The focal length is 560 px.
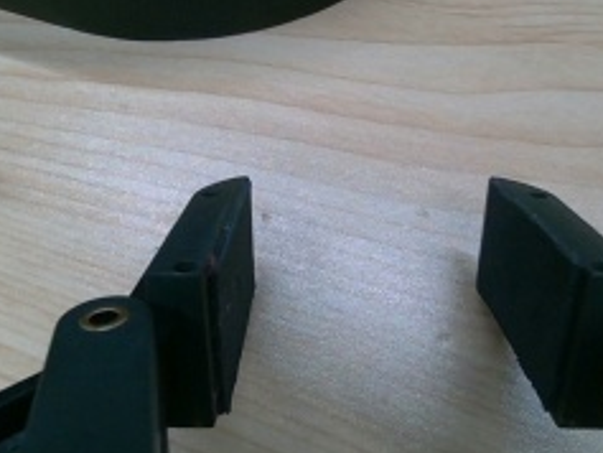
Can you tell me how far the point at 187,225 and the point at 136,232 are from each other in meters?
0.042

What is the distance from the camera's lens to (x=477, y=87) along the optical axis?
133mm

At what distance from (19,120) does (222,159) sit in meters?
0.051

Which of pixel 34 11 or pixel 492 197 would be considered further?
pixel 34 11

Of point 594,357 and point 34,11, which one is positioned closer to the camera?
point 594,357

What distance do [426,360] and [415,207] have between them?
0.032 meters

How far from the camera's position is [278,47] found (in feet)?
0.460

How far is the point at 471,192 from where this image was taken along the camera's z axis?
0.391 ft

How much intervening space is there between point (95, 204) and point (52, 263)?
0.015 meters

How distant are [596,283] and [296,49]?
0.099 meters

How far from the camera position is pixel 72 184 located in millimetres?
124

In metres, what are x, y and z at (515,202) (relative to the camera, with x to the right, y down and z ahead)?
(0.032, -0.004, 0.082)

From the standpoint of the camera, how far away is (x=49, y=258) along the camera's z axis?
0.116 m

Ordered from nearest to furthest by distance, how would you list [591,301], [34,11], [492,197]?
[591,301], [492,197], [34,11]

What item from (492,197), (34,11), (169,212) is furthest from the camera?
(34,11)

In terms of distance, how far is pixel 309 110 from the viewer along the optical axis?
131 millimetres

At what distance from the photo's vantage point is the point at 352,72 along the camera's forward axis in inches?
5.35

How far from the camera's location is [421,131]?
0.127 metres

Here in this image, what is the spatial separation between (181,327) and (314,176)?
61 millimetres

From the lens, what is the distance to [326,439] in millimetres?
98

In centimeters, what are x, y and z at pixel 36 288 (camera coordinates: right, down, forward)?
(-5.3, 1.2, 11.3)

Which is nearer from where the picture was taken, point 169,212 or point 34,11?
point 169,212

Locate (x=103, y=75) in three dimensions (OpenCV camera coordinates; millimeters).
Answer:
(-49, -38, 138)
